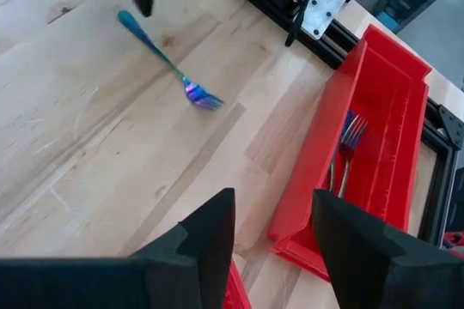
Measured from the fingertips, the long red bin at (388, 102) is 366 millimeters away.
